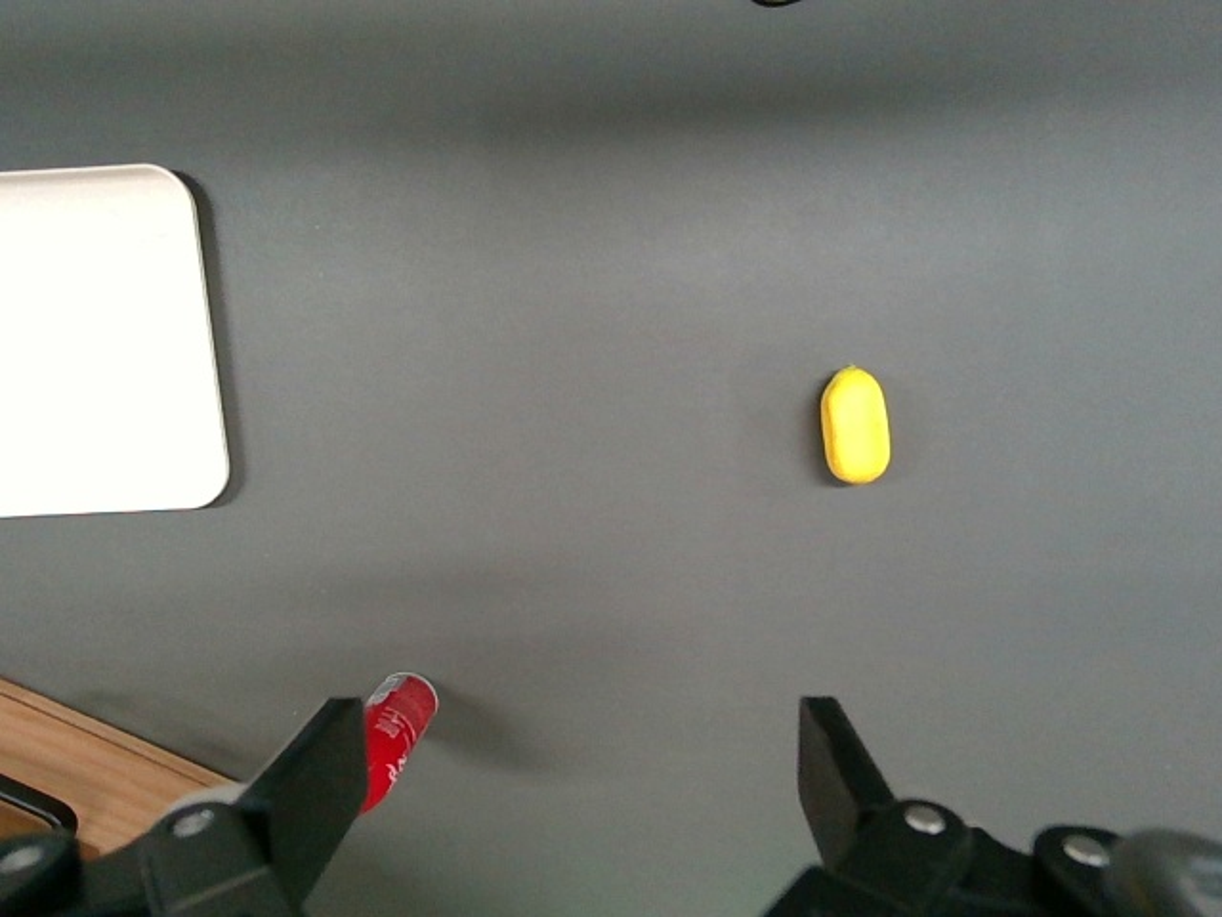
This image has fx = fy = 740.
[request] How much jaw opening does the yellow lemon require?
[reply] 0.049 m
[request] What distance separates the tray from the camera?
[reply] 0.576 m
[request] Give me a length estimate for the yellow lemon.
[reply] 0.087 m
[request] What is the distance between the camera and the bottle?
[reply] 0.539 m
